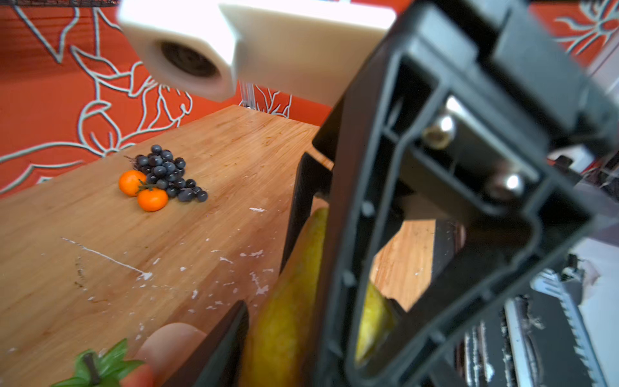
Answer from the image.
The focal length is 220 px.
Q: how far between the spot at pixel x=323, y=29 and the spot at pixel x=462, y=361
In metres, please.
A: Estimated: 0.323 m.
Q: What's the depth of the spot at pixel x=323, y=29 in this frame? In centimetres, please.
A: I'd estimate 6.9 cm.
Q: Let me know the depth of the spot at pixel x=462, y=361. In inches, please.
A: The depth is 9.3 in.
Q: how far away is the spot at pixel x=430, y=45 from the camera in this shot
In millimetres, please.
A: About 44 mm from the camera.
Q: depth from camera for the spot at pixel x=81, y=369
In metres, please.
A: About 0.141 m from the camera.
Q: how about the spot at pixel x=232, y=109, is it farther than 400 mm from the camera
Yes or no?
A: yes
